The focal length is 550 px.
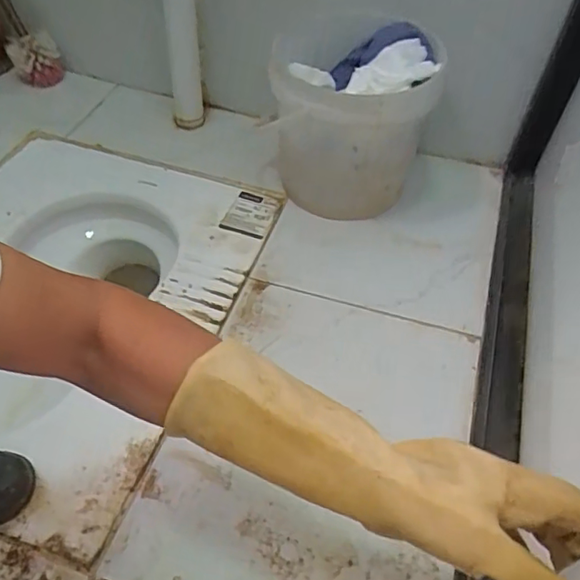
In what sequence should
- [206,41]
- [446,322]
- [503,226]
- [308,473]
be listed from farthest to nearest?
[206,41]
[503,226]
[446,322]
[308,473]

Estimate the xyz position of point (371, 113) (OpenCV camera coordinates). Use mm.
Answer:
(105, -228, 722)

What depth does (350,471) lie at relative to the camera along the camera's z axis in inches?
12.27

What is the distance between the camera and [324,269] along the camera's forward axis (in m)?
0.78

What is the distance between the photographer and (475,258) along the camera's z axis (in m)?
0.81

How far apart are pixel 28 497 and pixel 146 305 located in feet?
1.04

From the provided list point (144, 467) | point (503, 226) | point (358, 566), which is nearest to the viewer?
point (358, 566)

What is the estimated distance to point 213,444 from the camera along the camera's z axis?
34.1cm

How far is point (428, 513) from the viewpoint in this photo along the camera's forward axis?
29.4 centimetres

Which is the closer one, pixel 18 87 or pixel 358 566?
pixel 358 566

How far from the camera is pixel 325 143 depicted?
31.09 inches

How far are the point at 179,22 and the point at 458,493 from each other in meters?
1.00

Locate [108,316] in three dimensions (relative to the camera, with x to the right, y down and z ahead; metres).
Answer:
(-0.113, 0.016, 0.340)

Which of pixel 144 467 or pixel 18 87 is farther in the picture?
pixel 18 87

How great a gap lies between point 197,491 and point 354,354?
28.9 cm

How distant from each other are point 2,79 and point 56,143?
0.858ft

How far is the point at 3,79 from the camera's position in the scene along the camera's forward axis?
3.674 ft

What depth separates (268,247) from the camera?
83.9cm

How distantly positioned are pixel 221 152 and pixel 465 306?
571 mm

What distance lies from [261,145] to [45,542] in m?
0.77

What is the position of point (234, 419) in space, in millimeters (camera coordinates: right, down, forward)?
(-33, 77, 326)

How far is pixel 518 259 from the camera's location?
0.79 metres

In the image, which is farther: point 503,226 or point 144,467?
point 503,226
